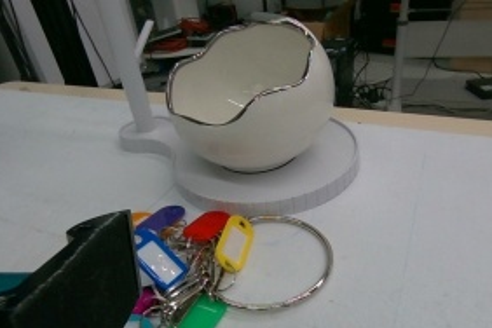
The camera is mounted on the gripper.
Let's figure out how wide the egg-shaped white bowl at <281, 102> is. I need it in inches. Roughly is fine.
5

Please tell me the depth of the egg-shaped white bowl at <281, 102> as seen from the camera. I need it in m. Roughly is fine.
0.25

